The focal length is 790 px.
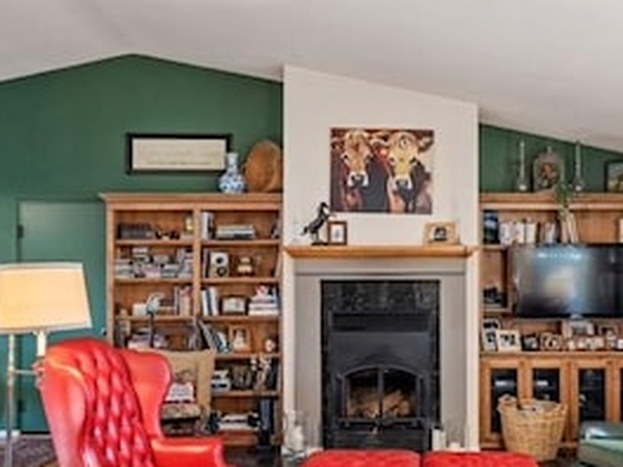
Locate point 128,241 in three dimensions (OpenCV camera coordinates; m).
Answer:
(-1.45, 0.08, 6.58)

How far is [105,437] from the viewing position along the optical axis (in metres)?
3.53

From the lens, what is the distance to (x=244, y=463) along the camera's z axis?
5.81 meters

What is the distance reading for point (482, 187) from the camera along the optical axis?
657cm

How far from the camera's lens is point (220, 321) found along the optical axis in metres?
6.58

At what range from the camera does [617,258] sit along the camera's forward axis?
6078 mm

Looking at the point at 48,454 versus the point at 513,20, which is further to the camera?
the point at 48,454

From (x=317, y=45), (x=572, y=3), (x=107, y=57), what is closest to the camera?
(x=572, y=3)

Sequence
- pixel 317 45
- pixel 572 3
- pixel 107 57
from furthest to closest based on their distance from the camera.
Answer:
pixel 107 57 → pixel 317 45 → pixel 572 3

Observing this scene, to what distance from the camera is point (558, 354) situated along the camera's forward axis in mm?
6047

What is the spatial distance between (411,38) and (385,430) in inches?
118

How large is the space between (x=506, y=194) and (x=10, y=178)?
164 inches

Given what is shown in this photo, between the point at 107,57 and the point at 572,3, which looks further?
the point at 107,57

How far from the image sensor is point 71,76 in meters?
6.99

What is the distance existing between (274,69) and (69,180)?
201 cm

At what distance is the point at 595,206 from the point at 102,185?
4096 mm

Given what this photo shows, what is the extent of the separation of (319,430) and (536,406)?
1.69 meters

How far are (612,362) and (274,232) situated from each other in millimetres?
2913

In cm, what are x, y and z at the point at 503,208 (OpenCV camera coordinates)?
(158, -20, 638)

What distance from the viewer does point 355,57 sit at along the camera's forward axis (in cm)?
560

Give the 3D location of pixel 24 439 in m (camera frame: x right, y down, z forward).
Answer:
(-2.35, 1.72, 6.71)

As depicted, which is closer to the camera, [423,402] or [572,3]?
[572,3]

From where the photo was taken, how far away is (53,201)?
22.8 feet
